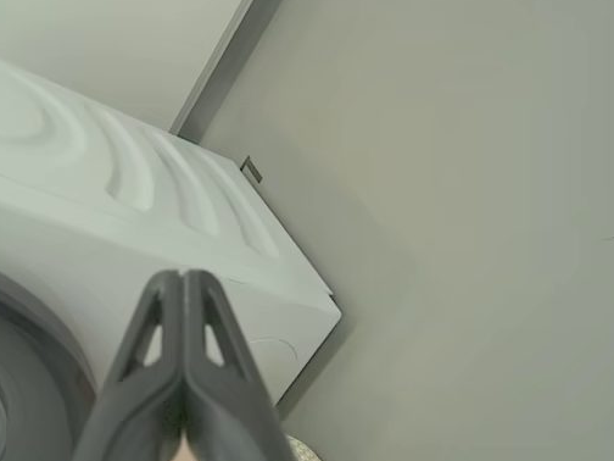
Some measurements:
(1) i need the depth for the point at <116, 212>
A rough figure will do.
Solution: Looking through the camera, the point at <116, 212> is about 56 centimeters away.
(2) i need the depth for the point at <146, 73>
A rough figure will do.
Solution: Looking through the camera, the point at <146, 73> is about 107 centimeters away.
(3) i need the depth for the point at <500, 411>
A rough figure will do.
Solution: Looking through the camera, the point at <500, 411> is about 52 centimeters away.
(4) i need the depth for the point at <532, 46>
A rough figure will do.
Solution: Looking through the camera, the point at <532, 46> is about 64 centimeters away.
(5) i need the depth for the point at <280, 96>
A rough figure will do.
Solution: Looking through the camera, the point at <280, 96> is about 103 centimeters away.
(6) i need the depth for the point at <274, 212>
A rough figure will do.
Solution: Looking through the camera, the point at <274, 212> is about 91 centimeters away.
